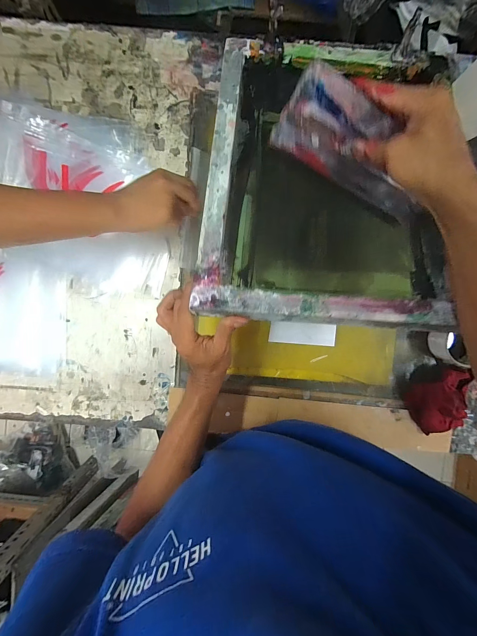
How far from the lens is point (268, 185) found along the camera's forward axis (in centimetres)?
41.7

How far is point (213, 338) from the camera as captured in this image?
0.361 m

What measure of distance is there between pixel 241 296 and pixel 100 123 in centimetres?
43.2

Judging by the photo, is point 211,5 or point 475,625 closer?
point 475,625

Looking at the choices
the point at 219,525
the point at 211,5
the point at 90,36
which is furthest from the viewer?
the point at 211,5

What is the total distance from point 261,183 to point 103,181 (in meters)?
0.286

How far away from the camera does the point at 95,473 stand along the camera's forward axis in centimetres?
118.4

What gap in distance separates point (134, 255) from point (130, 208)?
130 millimetres

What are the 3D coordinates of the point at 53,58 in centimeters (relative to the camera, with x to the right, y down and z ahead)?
(-32.0, -45.0, 48.3)

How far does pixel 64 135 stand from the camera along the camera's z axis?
482 millimetres

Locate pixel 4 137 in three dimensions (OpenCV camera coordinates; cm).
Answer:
(-38.6, -29.9, 46.0)

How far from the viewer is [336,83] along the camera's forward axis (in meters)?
0.263

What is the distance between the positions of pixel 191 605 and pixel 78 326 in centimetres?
47.0

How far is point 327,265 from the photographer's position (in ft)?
1.255

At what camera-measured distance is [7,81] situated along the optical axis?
0.483 meters

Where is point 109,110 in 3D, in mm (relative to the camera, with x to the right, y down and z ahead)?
(-226, -364, 490)

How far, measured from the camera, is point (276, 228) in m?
0.399

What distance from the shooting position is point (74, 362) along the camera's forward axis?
51.7 centimetres

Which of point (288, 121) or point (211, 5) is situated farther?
point (211, 5)

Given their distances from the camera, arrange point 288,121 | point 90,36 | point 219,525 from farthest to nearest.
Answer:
point 90,36 > point 288,121 > point 219,525

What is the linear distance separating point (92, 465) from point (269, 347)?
110.7 centimetres

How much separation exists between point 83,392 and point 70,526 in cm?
77.6
